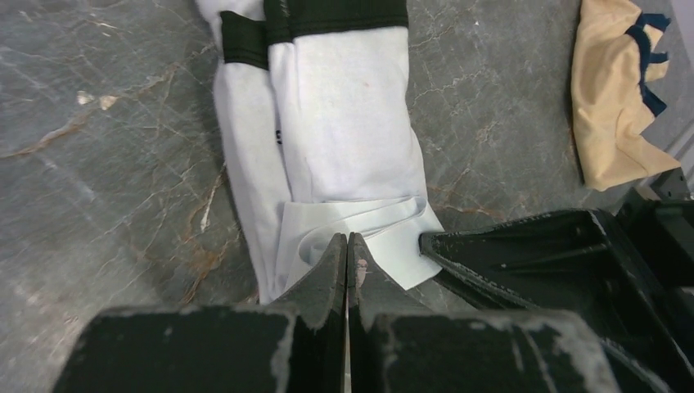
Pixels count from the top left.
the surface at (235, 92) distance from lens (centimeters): 13.1
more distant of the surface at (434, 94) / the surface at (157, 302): surface at (434, 94)
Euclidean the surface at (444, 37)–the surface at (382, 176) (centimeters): 13.5
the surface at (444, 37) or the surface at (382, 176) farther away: surface at (444, 37)
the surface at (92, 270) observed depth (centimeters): 12.9
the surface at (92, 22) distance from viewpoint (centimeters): 13.7
